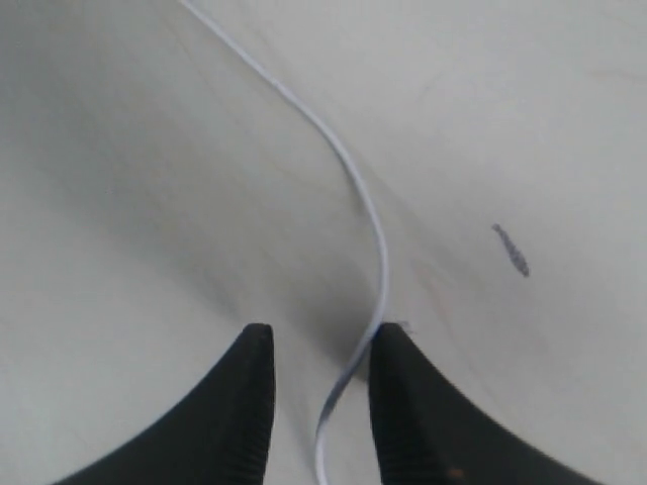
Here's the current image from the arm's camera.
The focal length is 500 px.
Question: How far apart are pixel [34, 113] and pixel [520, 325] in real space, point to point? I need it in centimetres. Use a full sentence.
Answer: The direct distance between pixel [34, 113] and pixel [520, 325] works out to 17.7 cm.

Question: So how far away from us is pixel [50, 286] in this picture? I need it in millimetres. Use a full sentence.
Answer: Pixel [50, 286] lies at roughly 176 mm from the camera.

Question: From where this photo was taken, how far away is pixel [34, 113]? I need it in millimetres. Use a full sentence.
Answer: Relative to the camera, pixel [34, 113] sits at a depth of 184 mm.

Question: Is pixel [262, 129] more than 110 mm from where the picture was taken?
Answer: Yes.

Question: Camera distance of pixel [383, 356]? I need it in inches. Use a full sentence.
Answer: Seen from the camera, pixel [383, 356] lies at a depth of 4.0 in.

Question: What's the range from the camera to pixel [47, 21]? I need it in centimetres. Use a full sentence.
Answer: The estimated depth of pixel [47, 21] from the camera is 18.5 cm.

